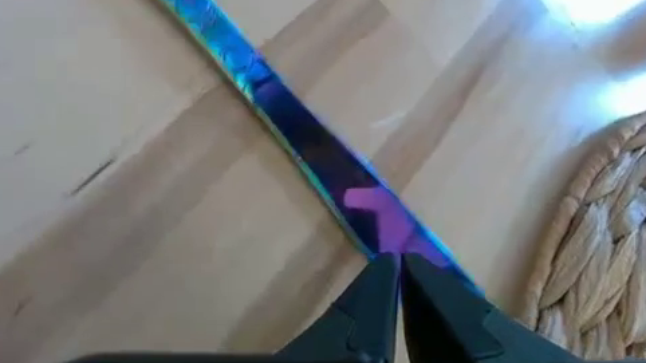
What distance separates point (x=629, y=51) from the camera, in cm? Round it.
18
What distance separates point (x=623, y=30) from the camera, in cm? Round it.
19
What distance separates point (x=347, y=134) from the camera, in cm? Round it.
12
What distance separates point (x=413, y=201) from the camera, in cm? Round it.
12
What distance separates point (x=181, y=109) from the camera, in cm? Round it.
10
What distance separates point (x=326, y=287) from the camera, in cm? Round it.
10
